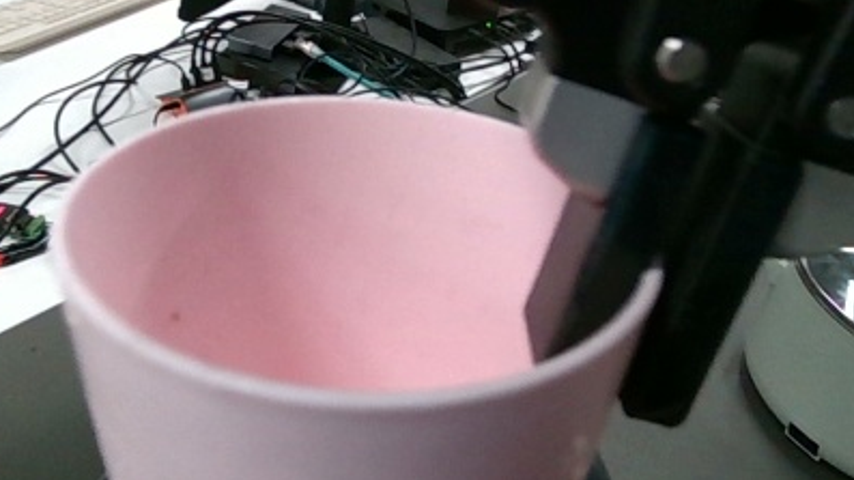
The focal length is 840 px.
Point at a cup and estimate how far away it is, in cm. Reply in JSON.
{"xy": [330, 360], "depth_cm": 15.2}
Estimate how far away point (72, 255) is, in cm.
9.4
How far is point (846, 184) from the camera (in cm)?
10.7
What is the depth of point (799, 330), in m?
0.681
